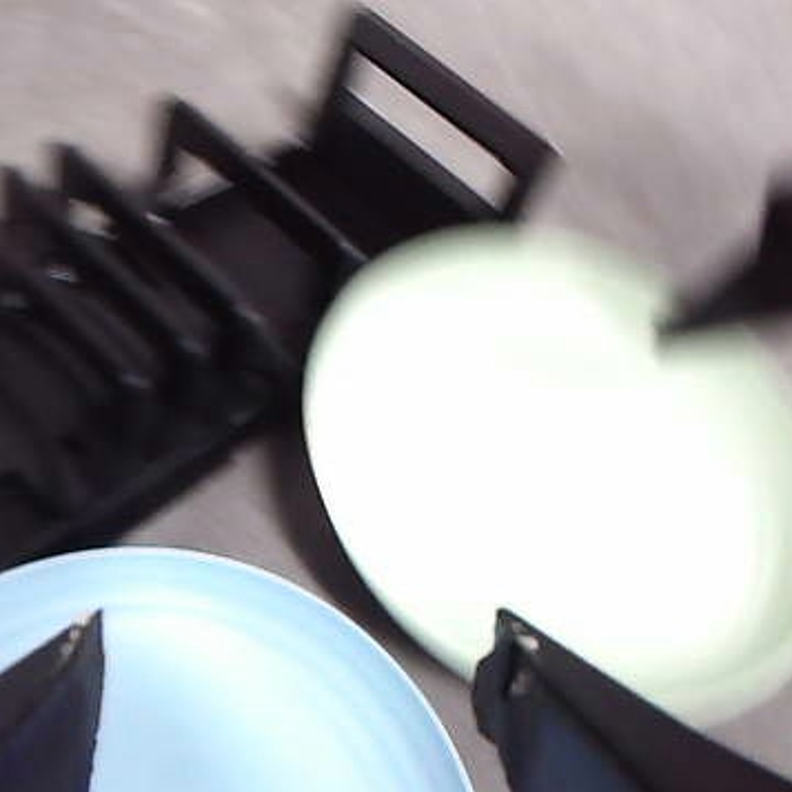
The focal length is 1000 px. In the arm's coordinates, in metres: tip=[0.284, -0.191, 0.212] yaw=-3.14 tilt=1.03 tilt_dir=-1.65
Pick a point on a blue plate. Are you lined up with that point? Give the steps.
Blue plate: at (214, 775)
Spot straight below the gripper: below the picture
Error right in the picture ≈ -0.003 m
Error up in the picture ≈ 0.061 m
Picture right, in the arm's axes = (cos(yaw), sin(yaw)) = (cos(-3.14), sin(-3.14)) = (-1.000, -0.002)
Picture up, in the arm's axes = (-sin(yaw), cos(yaw)) = (0.002, -1.000)
Move = error right × picture right + error up × picture up = -0.003 × (-1.000, -0.002) + 0.061 × (0.002, -1.000) = (0.003, -0.061) m
Target = tip + move = (0.284, -0.191) + (0.003, -0.061) = (0.287, -0.252) m
Distance to move = √(0.003² + (-0.061)²) = 0.061 m
Lined up (within 0.02 m)? 0.061 ≥ 0.02, so no
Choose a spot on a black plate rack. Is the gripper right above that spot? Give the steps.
Black plate rack: at (16, 420)
Spot straight below the gripper: below the picture
Error right in the picture ≈ -0.081 m
Error up in the picture ≈ 0.177 m
Picture right, in the arm's axes = (cos(yaw), sin(yaw)) = (cos(-3.14), sin(-3.14)) = (-1.000, -0.002)
Picture up, in the arm's axes = (-sin(yaw), cos(yaw)) = (0.002, -1.000)
Move = error right × picture right + error up × picture up = -0.081 × (-1.000, -0.002) + 0.177 × (0.002, -1.000) = (0.081, -0.177) m
Target = tip + move = (0.284, -0.191) + (0.081, -0.177) = (0.365, -0.368) m
Distance to move = √(0.081² + (-0.177)²) = 0.195 m
Lined up (within 0.02 m)? 0.195 ≥ 0.02, so no
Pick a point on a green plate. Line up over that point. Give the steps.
Green plate: at (573, 466)
Spot straight below the gripper: below the picture
Error right in the picture ≈ 0.135 m
Error up in the picture ≈ 0.189 m
Picture right, in the arm's axes = (cos(yaw), sin(yaw)) = (cos(-3.14), sin(-3.14)) = (-1.000, -0.002)
Picture up, in the arm's axes = (-sin(yaw), cos(yaw)) = (0.002, -1.000)
Move = error right × picture right + error up × picture up = 0.135 × (-1.000, -0.002) + 0.189 × (0.002, -1.000) = (-0.135, -0.189) m
Target = tip + move = (0.284, -0.191) + (-0.135, -0.189) = (0.149, -0.380) m
Distance to move = √((-0.135)² + (-0.189)²) = 0.232 m
Already lined up (within 0.02 m)? 0.232 ≥ 0.02, so no
